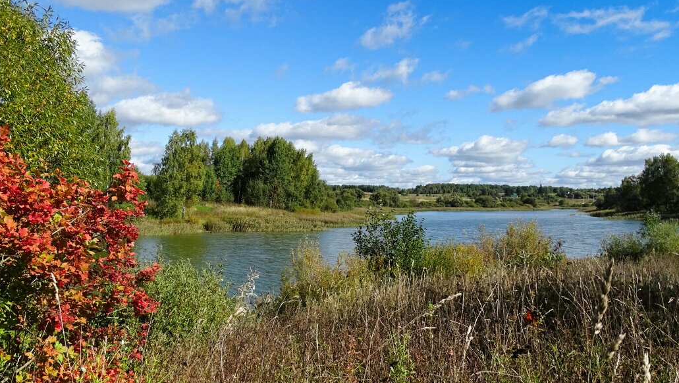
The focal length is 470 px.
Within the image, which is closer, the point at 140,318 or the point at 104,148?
the point at 140,318

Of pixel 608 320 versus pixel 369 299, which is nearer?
pixel 608 320

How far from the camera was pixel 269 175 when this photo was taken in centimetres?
5819

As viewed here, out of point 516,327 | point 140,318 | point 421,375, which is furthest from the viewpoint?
point 140,318

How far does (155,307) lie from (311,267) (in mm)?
6749

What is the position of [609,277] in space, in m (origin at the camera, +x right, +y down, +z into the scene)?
(0.64, 0.20, 1.14)

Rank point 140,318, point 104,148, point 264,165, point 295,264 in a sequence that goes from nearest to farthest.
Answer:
point 140,318 < point 295,264 < point 104,148 < point 264,165

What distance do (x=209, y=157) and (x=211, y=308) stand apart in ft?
187

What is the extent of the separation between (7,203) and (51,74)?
799 cm

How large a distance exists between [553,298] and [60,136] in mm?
10379

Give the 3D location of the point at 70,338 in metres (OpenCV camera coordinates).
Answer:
(-2.69, 1.47, 4.61)

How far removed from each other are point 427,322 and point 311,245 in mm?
9278

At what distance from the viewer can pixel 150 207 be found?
42.3 m

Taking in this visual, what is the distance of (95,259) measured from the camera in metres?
4.64

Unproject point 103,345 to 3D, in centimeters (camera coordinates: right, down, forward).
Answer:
(-204, 133, 399)

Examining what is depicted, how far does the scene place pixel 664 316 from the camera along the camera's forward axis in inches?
196

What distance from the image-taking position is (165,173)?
4143cm

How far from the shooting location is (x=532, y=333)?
422 cm

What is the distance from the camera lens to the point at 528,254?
10.8 metres

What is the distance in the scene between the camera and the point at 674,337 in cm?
424

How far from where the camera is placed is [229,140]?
66139 millimetres

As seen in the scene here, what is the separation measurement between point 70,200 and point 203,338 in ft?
9.31
